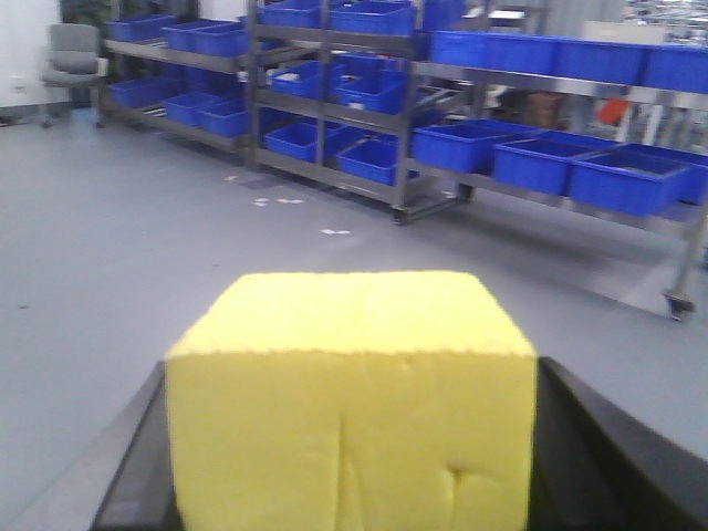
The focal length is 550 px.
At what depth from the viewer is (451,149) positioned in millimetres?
2242

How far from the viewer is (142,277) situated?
82.15 inches

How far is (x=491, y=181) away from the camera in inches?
85.27

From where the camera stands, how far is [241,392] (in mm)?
80

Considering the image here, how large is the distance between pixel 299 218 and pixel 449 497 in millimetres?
2530

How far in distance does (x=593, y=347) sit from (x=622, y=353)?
3.24 inches

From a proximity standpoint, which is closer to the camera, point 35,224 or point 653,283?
point 653,283

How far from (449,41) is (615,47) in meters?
0.627

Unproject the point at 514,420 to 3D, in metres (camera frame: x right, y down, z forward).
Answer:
(0.024, 0.026, 0.083)

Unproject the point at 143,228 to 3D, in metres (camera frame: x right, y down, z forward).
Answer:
(-0.922, -0.080, 2.429)

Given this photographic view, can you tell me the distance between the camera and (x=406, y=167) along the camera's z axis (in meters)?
2.404

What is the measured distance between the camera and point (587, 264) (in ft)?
7.238

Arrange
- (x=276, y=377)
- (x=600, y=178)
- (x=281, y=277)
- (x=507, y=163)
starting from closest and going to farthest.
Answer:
1. (x=276, y=377)
2. (x=281, y=277)
3. (x=600, y=178)
4. (x=507, y=163)

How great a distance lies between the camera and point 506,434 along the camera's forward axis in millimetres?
83

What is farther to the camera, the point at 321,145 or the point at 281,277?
the point at 321,145

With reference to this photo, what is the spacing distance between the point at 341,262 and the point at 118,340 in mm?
850

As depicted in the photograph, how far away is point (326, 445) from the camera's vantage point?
81 millimetres
